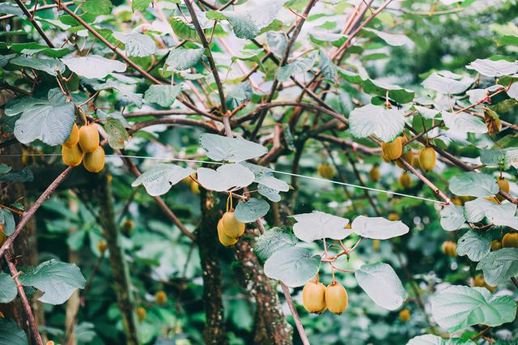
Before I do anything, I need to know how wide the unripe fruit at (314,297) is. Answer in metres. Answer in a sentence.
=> Edge to edge, the unripe fruit at (314,297) spans 0.04 metres.
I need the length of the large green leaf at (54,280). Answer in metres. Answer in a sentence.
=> The length of the large green leaf at (54,280) is about 0.13 metres.
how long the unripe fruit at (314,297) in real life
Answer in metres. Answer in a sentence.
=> The estimated length of the unripe fruit at (314,297) is 0.06 metres.
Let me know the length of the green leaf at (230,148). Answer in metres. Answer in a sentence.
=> Lengthwise, the green leaf at (230,148) comes in at around 0.14 metres.
